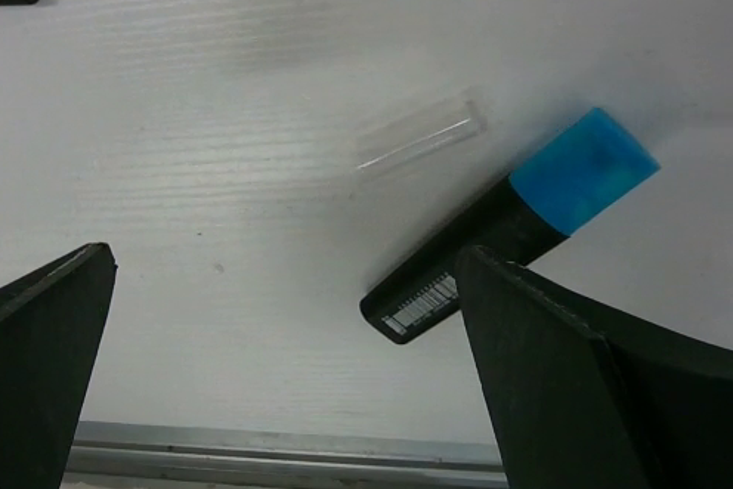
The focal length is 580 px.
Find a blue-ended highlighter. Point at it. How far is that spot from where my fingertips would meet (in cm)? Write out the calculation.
Where the fingertips would meet: pixel (281, 258), depth ≈ 14.9 cm
Blue-ended highlighter: pixel (593, 163), depth ≈ 16.2 cm
Forward = object depth − fingertip depth = 16.2 − 14.9 = 1.3 cm
Right of the fingertips ≈ 8.7 cm
Down from the fingertips ≈ -2.4 cm
Distance = √(forward² + right² + down²) = √(1.3² + 8.7² + (-2.4)²) = 9.1 cm
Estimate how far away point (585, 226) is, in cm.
18.6
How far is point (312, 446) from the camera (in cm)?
27.9
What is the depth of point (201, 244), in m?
0.223
